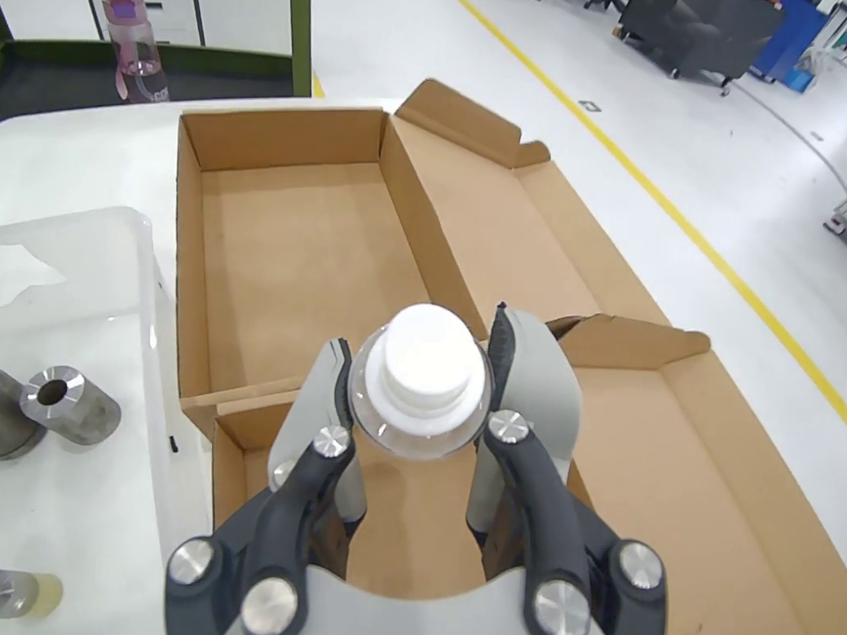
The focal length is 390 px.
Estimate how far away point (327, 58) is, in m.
1.834
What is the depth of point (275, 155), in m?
0.440
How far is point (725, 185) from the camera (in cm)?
202.7
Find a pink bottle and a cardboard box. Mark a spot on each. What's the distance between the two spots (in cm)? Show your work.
Pink bottle: pixel (138, 49), depth ≈ 67.2 cm
Cardboard box: pixel (682, 514), depth ≈ 29.3 cm
Difference across the image ≈ 100.0 cm
Depth difference = 67.2 - 29.3 = 37.9 cm
Distance = sqrt(difference across the image^2 + depth difference^2) = sqrt(100.0^2 + 37.9^2) = 106.9 cm
